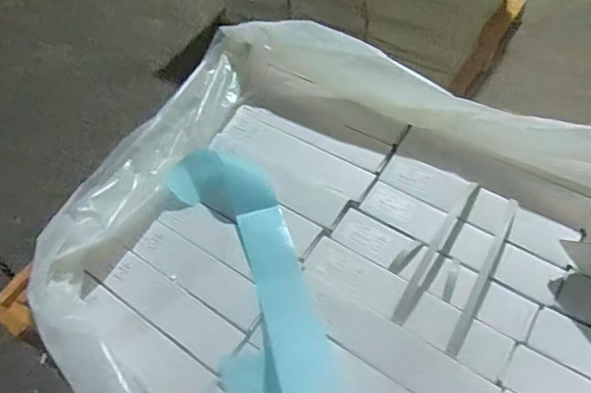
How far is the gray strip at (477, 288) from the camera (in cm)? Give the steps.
Endpoints: (516, 202), (450, 355)
Real size ≈ 23.4 cm
Size in the image = √((516 - 450)² + (355 - 202)²) = 167 px
Focal length ≈ 510 px
Distance = focal length · real size / size in the image = 510 · 23.4 / 167 = 71.5 cm
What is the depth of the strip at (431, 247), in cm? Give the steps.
Endpoints: (474, 184), (393, 322)
Real size ≈ 23.1 cm
Size in the image = √((474 - 393)² + (322 - 184)²) = 160 px
Distance = focal length · real size / size in the image = 510 · 23.1 / 160 = 73.6 cm
